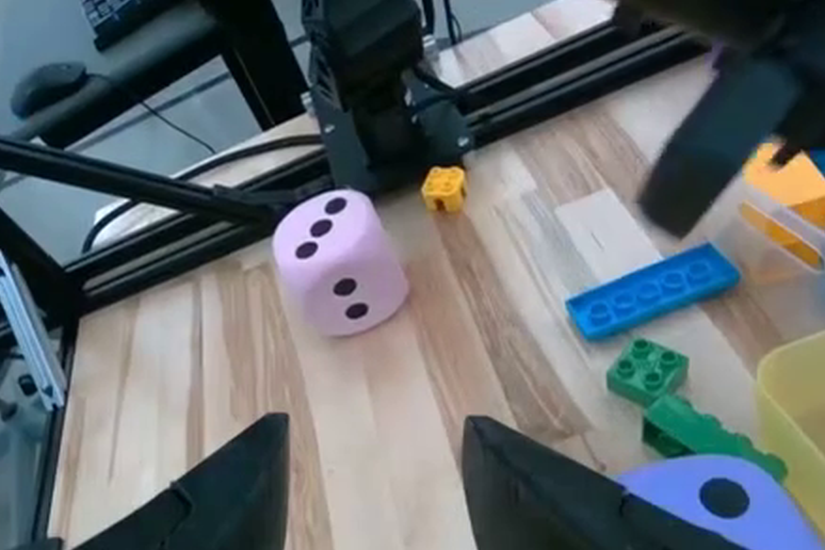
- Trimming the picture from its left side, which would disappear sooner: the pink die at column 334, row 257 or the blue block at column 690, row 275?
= the pink die
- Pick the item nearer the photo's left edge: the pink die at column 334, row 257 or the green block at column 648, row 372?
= the pink die
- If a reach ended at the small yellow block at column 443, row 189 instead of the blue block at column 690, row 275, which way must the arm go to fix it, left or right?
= right
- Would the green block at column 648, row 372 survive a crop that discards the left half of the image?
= yes
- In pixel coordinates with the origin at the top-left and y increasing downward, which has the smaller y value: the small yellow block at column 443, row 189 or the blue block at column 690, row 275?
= the small yellow block
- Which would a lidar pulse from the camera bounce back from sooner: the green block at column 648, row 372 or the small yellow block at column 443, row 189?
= the green block
